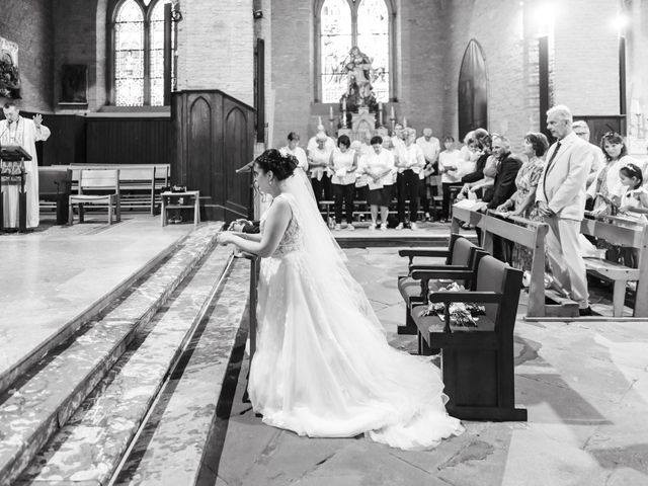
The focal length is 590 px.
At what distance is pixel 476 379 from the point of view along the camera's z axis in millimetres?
2920

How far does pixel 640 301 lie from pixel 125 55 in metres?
14.5

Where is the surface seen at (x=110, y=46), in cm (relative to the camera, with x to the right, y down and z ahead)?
(-563, -520, 1569)

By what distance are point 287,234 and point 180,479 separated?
1.35 metres

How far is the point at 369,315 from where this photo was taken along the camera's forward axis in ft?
11.0

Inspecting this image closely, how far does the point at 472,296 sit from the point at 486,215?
3386 mm

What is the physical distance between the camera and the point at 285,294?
3037 mm

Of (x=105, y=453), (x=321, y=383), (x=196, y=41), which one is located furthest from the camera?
(x=196, y=41)

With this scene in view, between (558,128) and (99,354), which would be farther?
(558,128)

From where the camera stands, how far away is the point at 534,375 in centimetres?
349

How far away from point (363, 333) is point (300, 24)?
13844 mm

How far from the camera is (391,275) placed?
6840 millimetres

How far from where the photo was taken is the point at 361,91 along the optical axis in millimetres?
13977

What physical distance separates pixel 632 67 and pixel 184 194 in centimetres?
950

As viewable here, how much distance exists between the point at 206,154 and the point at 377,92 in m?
8.41

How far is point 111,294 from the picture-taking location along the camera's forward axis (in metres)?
3.91

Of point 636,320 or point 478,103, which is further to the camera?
point 478,103

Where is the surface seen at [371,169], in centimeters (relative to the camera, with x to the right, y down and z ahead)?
(76, -118, 952)

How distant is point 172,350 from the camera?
10.9ft

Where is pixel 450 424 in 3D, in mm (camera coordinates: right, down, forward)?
(578, 833, 2721)

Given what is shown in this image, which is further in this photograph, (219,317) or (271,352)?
(219,317)

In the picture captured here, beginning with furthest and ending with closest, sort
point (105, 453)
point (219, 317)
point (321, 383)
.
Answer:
point (219, 317), point (321, 383), point (105, 453)

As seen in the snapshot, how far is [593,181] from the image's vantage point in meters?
6.89
